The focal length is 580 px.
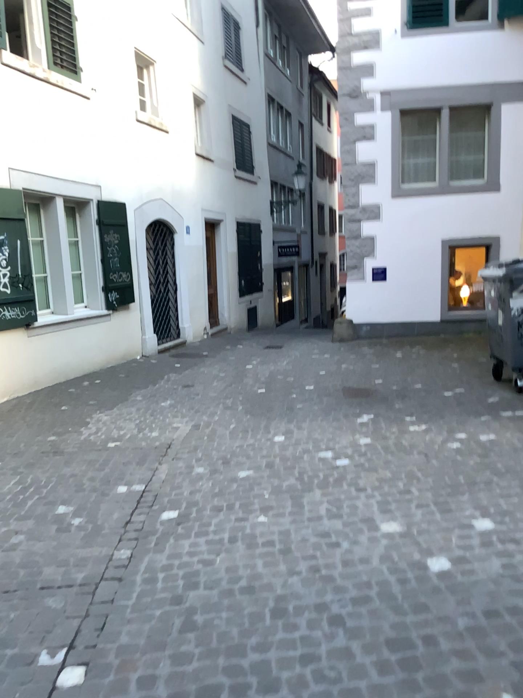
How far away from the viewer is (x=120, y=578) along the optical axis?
2811mm

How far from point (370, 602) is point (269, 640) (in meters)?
0.46

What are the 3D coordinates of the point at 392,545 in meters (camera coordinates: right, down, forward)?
(0.64, 1.00, 2.82)

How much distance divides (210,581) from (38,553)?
1054 millimetres

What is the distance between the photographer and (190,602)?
2.53 meters

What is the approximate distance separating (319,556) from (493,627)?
2.90 ft

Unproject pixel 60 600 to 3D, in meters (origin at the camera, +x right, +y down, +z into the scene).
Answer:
(-0.92, 1.18, 2.64)

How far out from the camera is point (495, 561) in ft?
8.40

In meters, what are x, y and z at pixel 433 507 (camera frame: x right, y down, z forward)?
(0.95, 0.91, 3.19)

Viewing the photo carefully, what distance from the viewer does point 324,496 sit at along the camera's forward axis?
3521 mm

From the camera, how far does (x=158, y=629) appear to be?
235cm

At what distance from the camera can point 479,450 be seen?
3.99m

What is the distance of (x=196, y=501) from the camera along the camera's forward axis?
368 cm

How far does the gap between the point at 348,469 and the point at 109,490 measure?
166cm

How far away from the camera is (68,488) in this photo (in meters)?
4.07

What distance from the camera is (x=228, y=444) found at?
15.8ft
